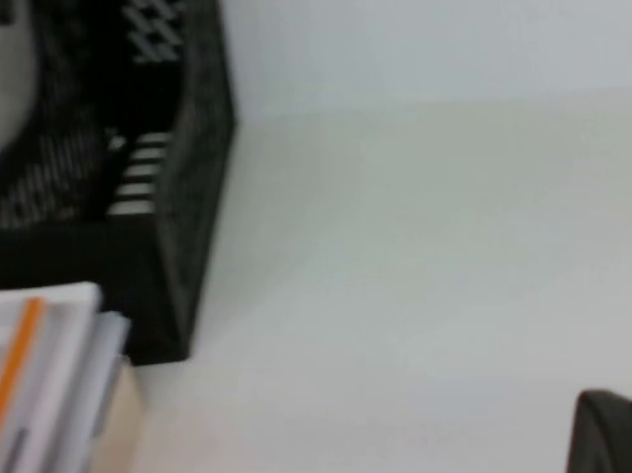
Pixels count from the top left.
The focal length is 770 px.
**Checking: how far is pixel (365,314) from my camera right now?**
That's 421 millimeters.

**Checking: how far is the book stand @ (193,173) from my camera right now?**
That's 433 millimeters.

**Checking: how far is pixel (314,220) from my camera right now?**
That's 494 millimeters.

